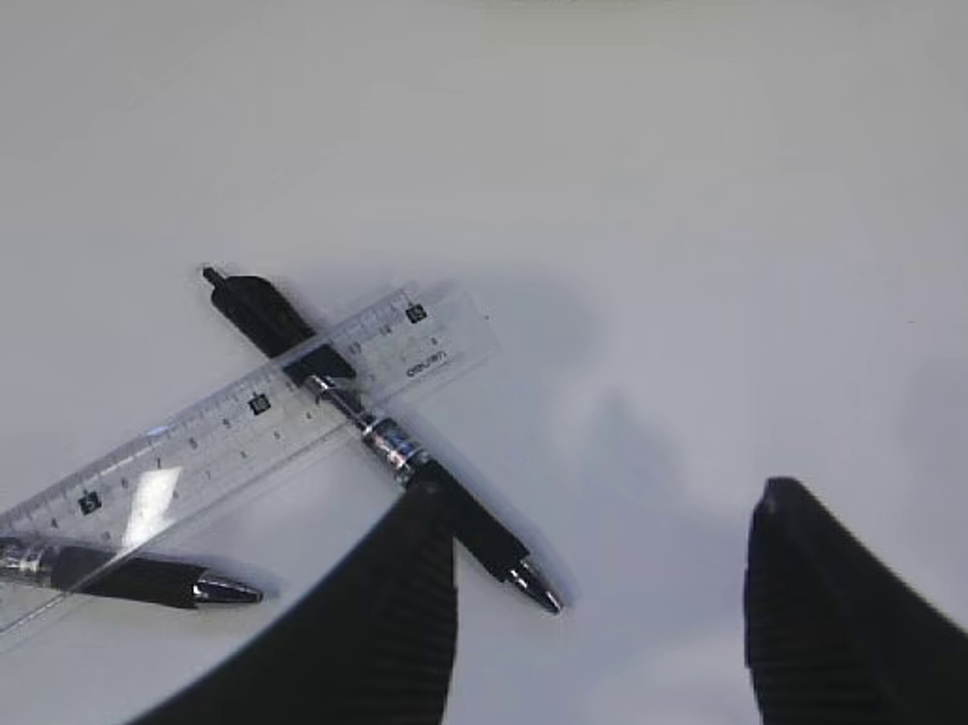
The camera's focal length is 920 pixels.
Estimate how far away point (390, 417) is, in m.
0.262
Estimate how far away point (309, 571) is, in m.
0.253
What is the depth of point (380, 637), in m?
0.084
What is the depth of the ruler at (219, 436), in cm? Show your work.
Physical size ≈ 2.8 cm
Endpoints: (199, 402), (247, 485)
Apparent size = √((247 − 199)² + (485 − 402)²) = 96 px
Distance = focal length × physical size ÷ apparent size = 920 × 2.8 ÷ 96 = 26.8 cm
